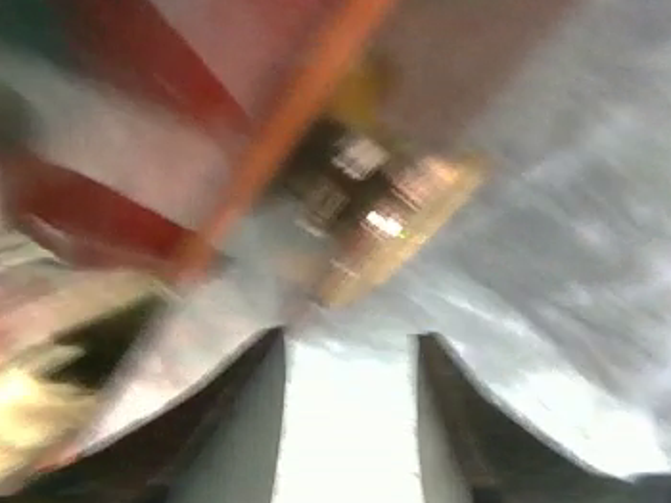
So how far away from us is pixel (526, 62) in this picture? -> approximately 5.9 in
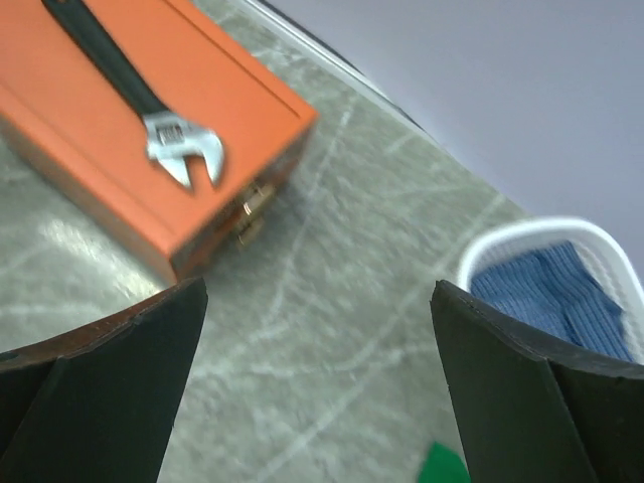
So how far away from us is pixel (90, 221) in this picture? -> approximately 15.1 in
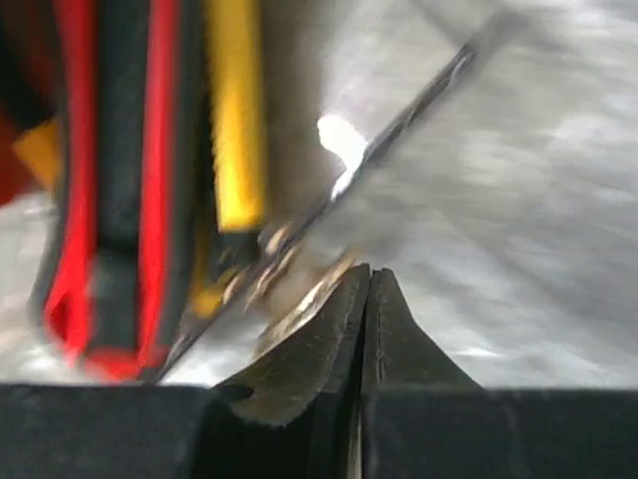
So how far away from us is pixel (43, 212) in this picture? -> approximately 9.2 in
